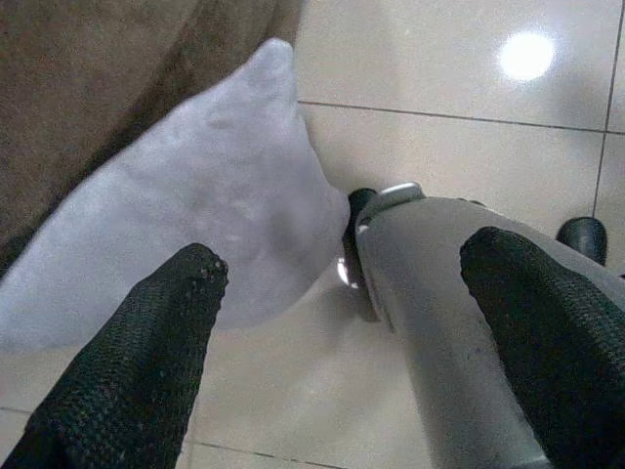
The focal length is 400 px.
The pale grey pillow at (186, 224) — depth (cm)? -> 26.1 cm
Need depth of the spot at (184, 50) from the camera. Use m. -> 0.293 m
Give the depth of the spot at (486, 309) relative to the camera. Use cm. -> 9.7 cm
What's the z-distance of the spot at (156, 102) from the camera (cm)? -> 29.7 cm
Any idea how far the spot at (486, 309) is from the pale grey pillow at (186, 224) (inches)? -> 8.2 in
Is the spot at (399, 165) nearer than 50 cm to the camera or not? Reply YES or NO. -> NO
